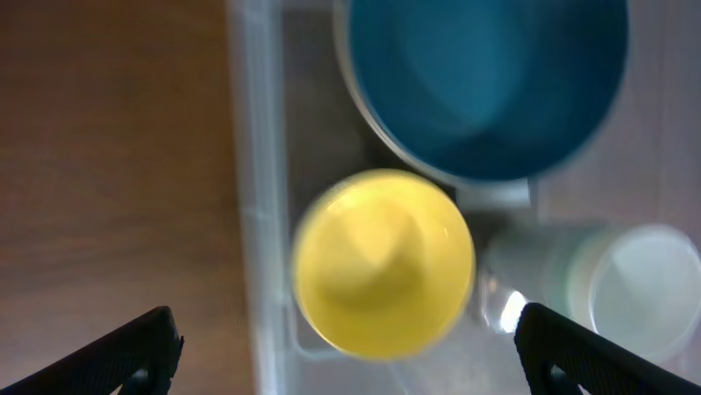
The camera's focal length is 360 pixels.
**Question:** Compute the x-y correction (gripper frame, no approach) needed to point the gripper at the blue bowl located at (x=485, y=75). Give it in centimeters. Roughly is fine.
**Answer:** right 10 cm, then up 4 cm

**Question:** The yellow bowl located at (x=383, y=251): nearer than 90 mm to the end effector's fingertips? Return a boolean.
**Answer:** false

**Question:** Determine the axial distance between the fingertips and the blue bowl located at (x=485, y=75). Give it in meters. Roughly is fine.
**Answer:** 0.22 m

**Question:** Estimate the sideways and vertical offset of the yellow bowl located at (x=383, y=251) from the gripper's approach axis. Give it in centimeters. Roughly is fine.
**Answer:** right 3 cm, then down 9 cm

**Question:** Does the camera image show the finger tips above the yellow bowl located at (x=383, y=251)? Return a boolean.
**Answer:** false

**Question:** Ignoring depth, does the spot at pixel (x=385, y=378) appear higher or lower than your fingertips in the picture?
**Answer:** lower

